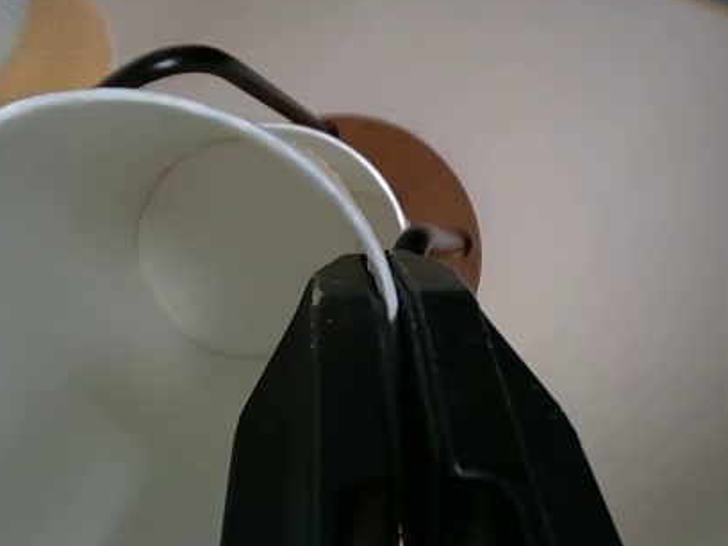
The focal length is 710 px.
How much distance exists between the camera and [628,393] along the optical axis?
0.246 m

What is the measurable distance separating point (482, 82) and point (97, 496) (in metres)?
0.201

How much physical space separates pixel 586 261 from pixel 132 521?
0.184 meters

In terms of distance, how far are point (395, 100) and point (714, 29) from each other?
110 millimetres

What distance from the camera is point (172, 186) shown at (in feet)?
0.482

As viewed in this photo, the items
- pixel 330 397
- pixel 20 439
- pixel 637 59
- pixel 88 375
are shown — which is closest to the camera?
pixel 330 397

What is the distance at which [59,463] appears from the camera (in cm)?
10.4

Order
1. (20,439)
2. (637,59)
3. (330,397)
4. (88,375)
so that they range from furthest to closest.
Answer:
(637,59), (88,375), (20,439), (330,397)

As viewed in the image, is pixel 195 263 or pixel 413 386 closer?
pixel 413 386

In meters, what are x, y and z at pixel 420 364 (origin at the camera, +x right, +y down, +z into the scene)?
(0.005, 0.009, 0.070)

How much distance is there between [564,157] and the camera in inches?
9.87

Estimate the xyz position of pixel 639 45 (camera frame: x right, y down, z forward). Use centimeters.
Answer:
(9.5, -7.9, 24.7)

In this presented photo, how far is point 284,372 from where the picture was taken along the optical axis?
69 mm

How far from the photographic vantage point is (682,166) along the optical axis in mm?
243

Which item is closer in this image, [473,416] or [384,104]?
[473,416]

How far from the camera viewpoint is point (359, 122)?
261mm

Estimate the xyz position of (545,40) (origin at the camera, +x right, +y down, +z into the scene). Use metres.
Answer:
(0.065, -0.084, 0.253)

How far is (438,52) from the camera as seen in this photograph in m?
0.260

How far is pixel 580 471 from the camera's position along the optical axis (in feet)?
0.213

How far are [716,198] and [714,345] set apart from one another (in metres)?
0.048

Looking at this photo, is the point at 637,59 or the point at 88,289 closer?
the point at 88,289

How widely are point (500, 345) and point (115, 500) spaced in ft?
0.228

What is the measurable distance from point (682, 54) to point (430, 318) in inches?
8.38
